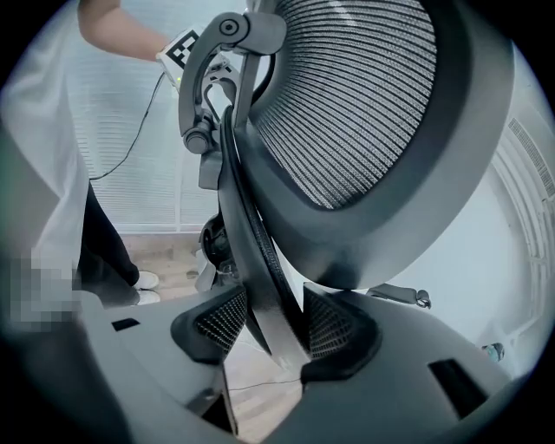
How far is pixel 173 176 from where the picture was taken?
1.766ft

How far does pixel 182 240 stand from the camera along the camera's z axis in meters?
0.889

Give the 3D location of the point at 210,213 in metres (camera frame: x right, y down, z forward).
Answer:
(-0.491, -0.043, 0.885)

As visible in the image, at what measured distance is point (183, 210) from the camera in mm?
732

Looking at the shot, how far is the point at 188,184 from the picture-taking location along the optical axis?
0.624 meters

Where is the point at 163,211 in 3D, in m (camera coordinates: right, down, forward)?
(-0.699, -0.052, 0.649)

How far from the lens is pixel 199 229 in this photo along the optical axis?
949 millimetres

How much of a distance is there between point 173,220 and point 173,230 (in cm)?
10.6

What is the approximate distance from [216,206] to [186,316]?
3.013 ft

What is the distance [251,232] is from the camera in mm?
91

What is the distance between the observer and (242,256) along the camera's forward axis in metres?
0.095

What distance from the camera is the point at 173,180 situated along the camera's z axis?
1.817 ft

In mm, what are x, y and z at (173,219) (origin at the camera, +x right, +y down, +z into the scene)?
(-700, 1, 737)

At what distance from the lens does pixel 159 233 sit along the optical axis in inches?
29.36

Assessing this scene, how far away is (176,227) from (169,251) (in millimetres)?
197

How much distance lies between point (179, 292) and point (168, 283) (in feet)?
0.321
